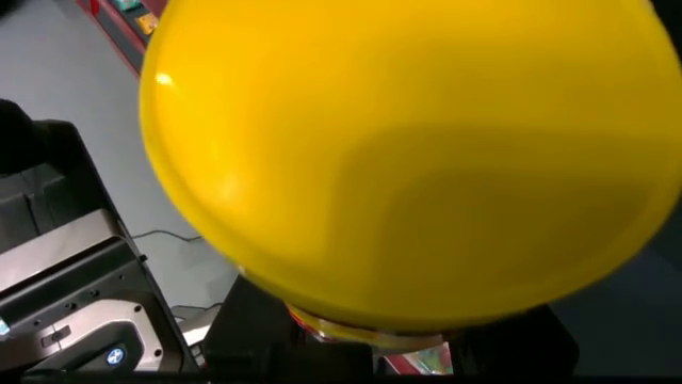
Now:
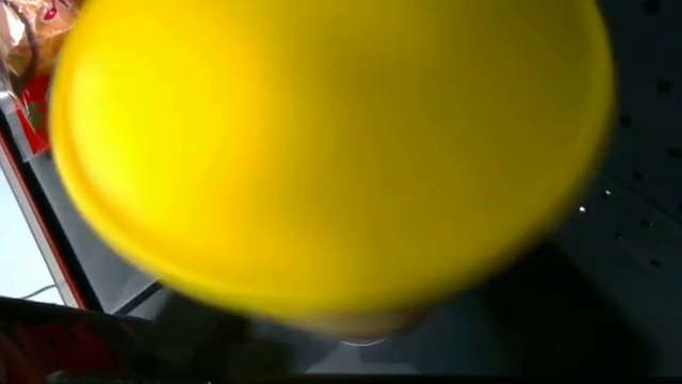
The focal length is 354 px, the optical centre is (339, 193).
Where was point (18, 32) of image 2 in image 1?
out of view
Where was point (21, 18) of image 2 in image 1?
out of view
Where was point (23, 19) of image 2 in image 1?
out of view
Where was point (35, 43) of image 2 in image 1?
out of view
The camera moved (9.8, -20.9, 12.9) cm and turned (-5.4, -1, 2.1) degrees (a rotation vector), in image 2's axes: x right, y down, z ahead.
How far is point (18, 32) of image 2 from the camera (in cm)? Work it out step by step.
Match in image 1: out of view, so can't triangulate
Estimated depth ≈ 26.8 cm
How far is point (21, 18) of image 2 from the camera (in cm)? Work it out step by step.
Match in image 1: out of view, so can't triangulate
Estimated depth ≈ 26.5 cm
